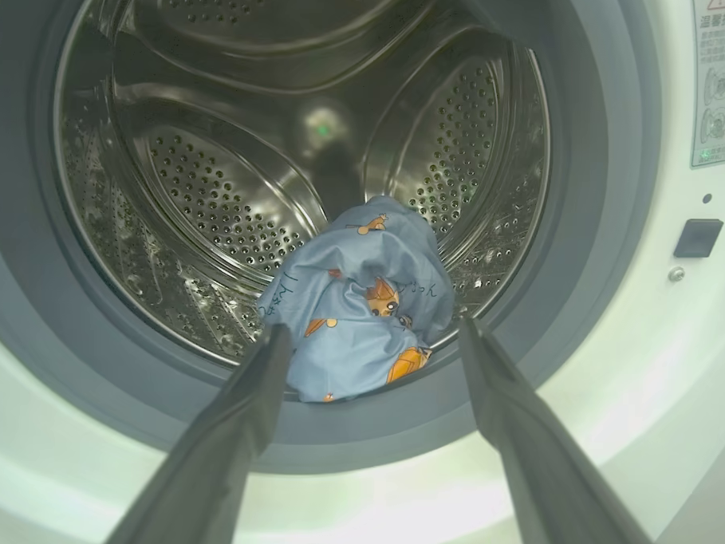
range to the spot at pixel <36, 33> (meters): 0.169
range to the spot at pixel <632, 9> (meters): 0.145
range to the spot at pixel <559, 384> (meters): 0.237
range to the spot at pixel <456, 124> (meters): 0.499
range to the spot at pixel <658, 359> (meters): 0.225
